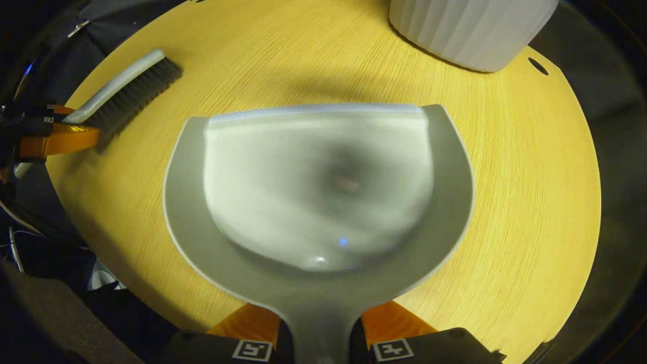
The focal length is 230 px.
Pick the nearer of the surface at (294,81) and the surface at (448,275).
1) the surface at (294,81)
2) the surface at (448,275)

2)

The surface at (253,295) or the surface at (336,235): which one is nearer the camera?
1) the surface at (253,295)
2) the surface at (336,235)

1)

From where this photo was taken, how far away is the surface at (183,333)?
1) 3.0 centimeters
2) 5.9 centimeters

2)

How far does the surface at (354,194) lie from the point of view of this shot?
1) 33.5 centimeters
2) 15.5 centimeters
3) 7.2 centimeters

2)

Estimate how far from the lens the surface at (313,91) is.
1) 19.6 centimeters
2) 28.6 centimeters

1)

